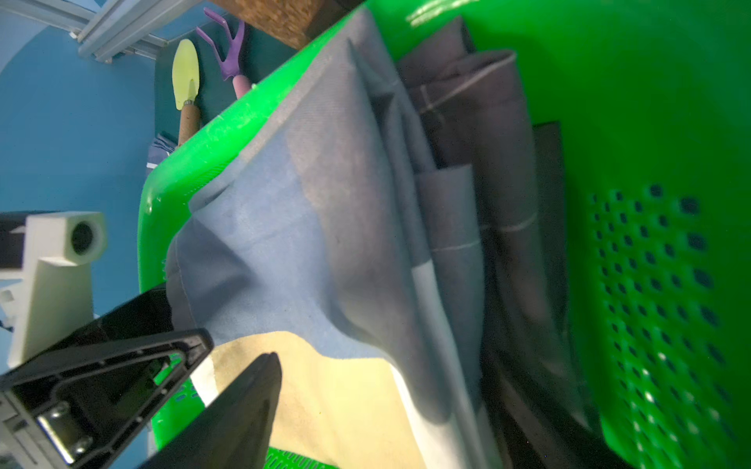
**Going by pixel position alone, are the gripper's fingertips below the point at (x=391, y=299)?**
Yes.

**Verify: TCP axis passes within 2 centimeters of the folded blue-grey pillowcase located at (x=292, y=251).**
No.

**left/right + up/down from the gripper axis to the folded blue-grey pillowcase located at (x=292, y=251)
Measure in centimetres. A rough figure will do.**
4 left and 3 up

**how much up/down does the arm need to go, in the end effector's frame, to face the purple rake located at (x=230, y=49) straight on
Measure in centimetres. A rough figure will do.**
12 up

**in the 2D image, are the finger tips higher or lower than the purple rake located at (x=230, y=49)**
Lower.

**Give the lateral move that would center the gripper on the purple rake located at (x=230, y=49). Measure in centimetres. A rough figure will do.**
18 left

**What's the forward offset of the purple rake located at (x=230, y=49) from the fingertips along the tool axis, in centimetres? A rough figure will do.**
31

